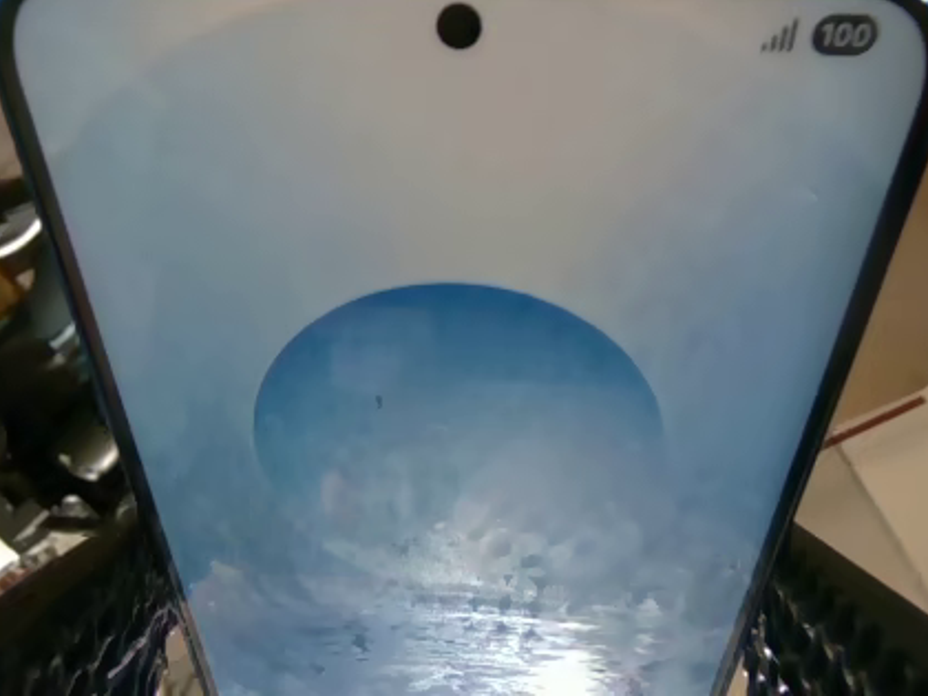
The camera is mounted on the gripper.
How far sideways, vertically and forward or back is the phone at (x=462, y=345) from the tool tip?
right: 0.0 cm, up: 3.6 cm, back: 0.7 cm
